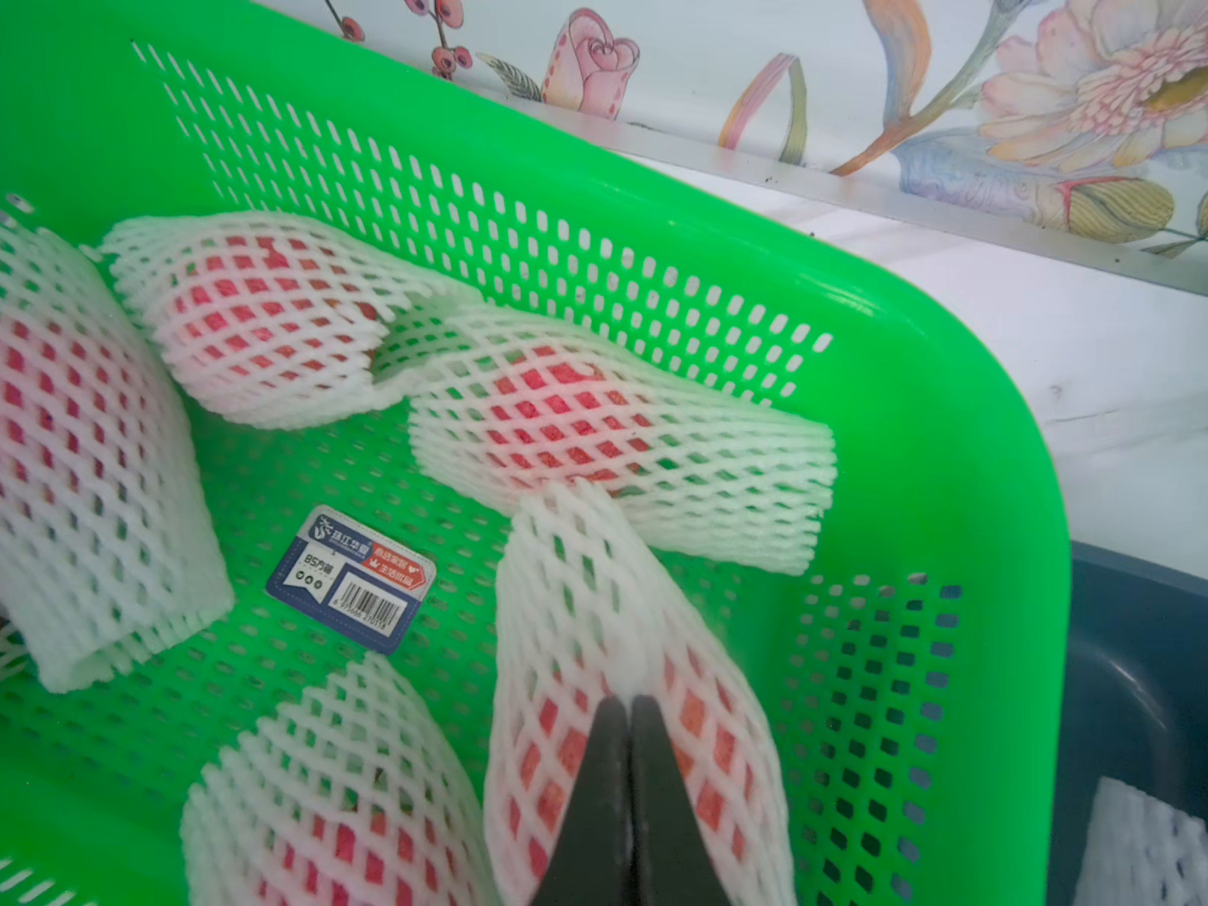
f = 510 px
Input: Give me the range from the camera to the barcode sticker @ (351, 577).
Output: 19.0 cm
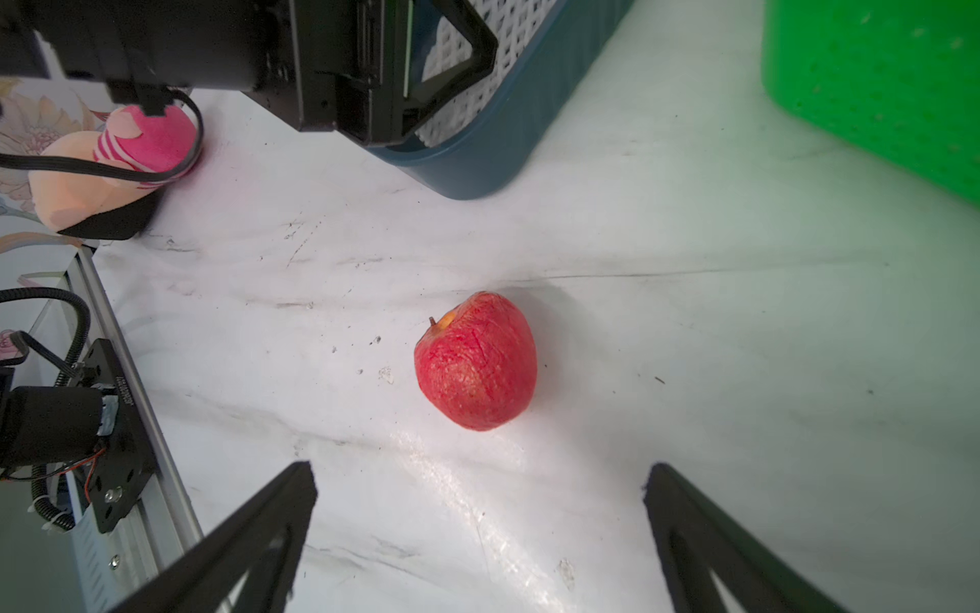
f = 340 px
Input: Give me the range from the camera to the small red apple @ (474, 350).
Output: 14.5 cm
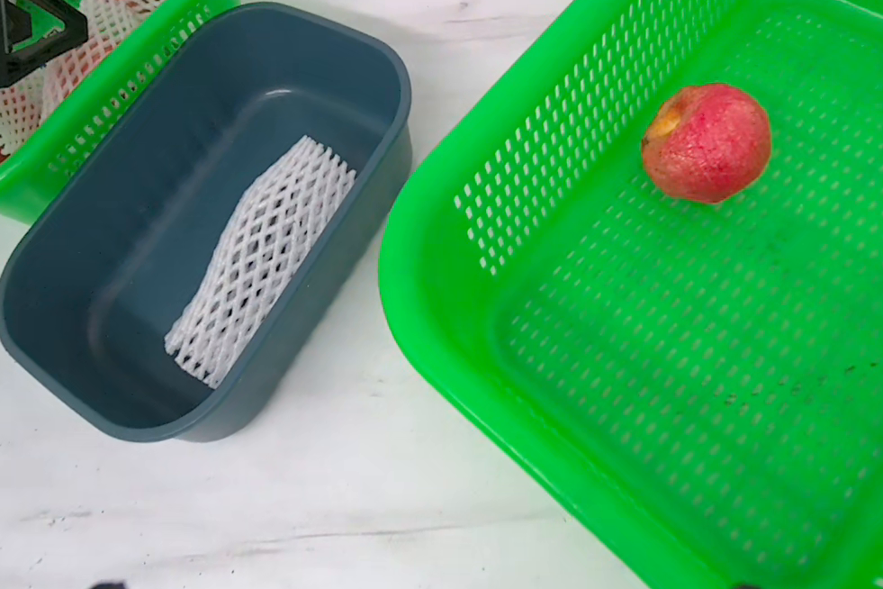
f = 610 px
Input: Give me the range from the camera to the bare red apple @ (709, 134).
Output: 29.7 cm
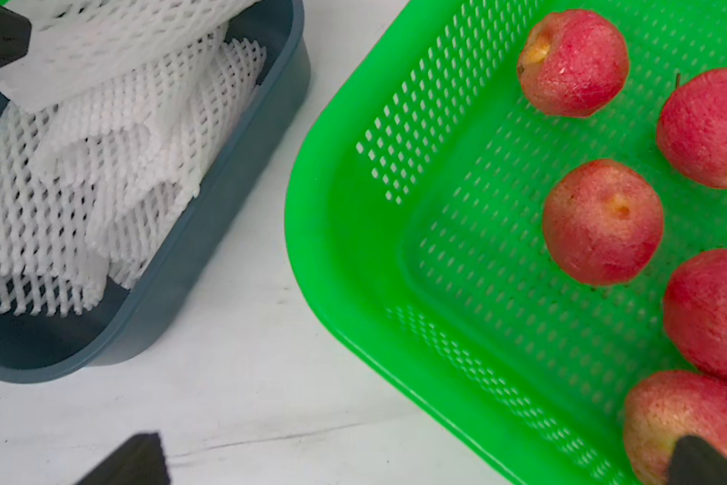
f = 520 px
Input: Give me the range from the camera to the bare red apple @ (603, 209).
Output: 24.8 cm
